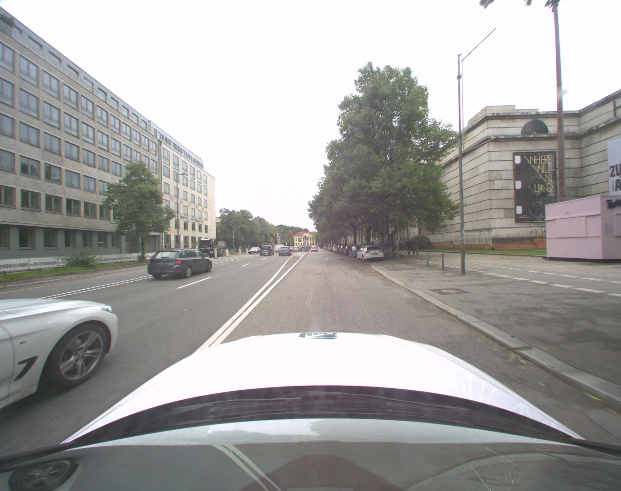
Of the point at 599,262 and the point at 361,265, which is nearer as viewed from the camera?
the point at 599,262

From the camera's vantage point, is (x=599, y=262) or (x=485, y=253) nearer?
(x=599, y=262)

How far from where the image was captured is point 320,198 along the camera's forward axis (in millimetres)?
21664

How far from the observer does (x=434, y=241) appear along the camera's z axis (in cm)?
3804

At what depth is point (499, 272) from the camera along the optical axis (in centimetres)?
955

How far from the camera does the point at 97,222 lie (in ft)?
91.6

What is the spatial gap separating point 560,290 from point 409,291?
12.1ft

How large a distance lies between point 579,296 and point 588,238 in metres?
9.27

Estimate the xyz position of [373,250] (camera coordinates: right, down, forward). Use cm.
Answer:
(522, 53, 2053)

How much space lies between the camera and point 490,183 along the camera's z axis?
26531mm

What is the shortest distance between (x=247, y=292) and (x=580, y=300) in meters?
8.41

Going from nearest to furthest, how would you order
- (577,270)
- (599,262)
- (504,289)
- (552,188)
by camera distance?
(504,289)
(577,270)
(599,262)
(552,188)

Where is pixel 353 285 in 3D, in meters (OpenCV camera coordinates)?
(1.42, 1.50, 8.61)

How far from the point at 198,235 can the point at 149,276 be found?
4672 centimetres

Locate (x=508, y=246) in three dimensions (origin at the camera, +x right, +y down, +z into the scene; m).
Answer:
(19.35, 0.25, 23.25)

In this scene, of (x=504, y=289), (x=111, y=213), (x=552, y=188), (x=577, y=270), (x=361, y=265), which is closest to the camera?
(x=504, y=289)

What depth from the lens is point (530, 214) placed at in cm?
2644

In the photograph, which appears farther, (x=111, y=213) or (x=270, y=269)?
(x=111, y=213)

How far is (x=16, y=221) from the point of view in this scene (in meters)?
20.3

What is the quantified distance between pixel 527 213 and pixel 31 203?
54.3 m

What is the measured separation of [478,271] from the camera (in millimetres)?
10137

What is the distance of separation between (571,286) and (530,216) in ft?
87.4

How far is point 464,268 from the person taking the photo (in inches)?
441
